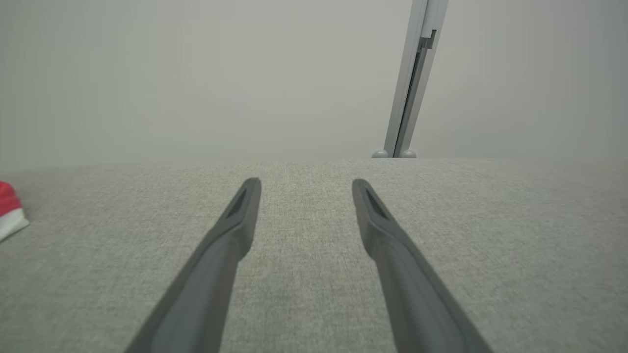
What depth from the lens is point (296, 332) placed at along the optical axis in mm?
104

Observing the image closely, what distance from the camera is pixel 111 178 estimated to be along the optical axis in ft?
0.725

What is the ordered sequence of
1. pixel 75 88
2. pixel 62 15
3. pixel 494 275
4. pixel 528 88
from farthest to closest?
1. pixel 528 88
2. pixel 75 88
3. pixel 62 15
4. pixel 494 275

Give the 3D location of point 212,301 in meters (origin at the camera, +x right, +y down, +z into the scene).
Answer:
(-0.026, 0.034, 0.061)

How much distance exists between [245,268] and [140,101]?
519 millimetres

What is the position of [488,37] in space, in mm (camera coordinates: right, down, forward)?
(358, -273, 475)

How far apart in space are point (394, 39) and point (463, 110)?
238 mm

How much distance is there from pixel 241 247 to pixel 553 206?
253 mm

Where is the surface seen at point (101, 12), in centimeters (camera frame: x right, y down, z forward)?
(-38.1, -28.4, 40.8)

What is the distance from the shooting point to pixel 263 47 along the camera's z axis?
0.458 m

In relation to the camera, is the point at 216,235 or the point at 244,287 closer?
the point at 216,235

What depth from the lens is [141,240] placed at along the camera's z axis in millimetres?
149

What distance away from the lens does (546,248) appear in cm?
15.0

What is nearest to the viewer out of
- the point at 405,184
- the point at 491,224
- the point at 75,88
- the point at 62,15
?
the point at 491,224

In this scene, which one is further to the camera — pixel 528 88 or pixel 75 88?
pixel 528 88

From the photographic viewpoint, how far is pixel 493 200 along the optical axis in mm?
200

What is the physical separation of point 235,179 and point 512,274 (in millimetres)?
214

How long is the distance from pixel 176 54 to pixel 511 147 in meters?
0.804

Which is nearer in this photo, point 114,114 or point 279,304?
point 279,304

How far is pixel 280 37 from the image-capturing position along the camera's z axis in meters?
0.451

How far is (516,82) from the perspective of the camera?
0.523m

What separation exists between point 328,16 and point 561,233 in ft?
1.496

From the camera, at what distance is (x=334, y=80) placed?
49.7 cm
